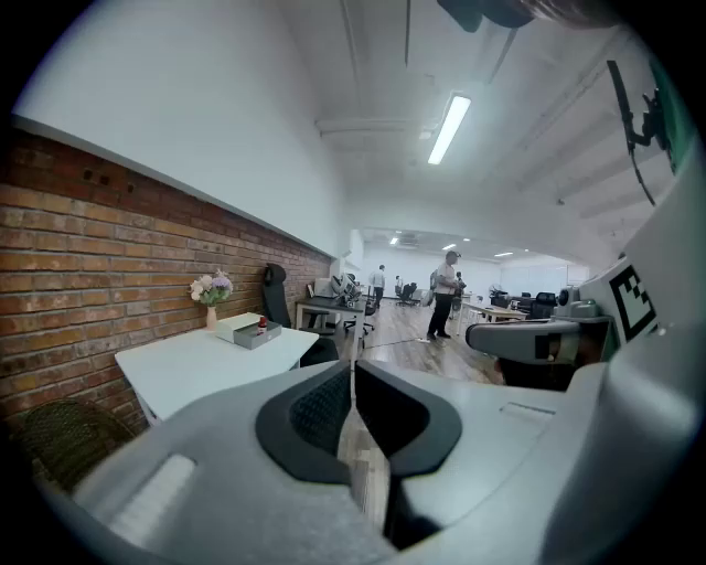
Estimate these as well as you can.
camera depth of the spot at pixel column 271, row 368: 54.2 cm
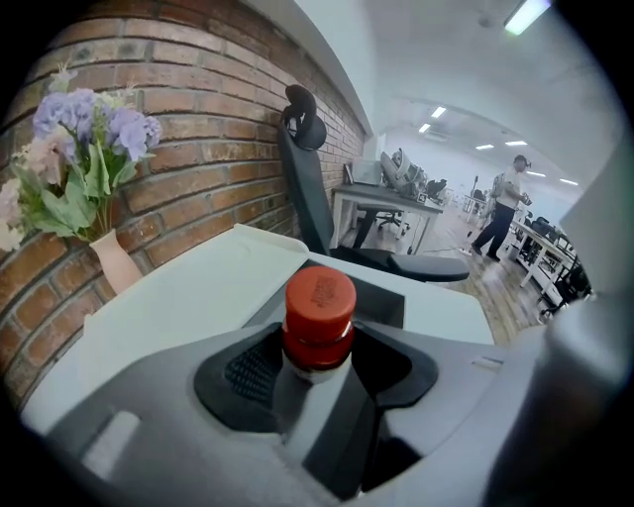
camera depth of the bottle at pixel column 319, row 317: 5.3 cm
